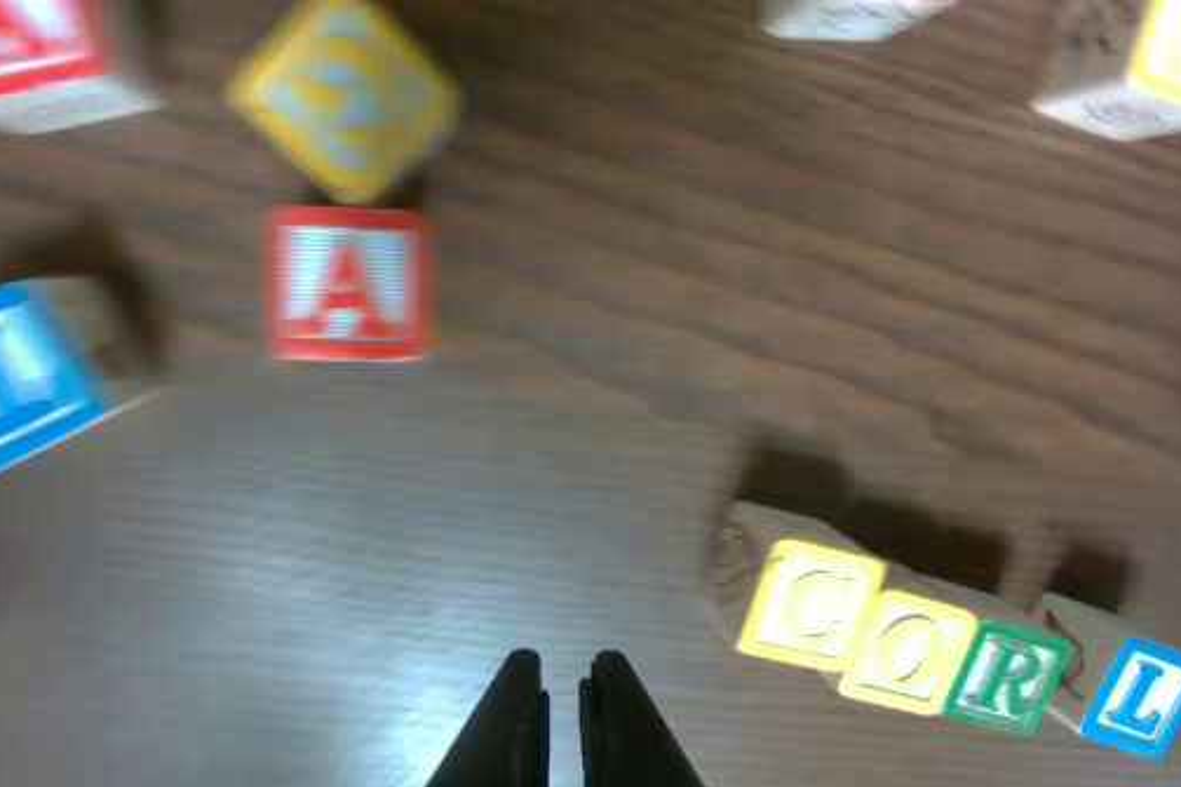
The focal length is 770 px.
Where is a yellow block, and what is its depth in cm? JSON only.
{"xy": [818, 586], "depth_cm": 18.4}
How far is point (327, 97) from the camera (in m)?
0.145
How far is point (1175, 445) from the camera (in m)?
0.227
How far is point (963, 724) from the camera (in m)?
0.236
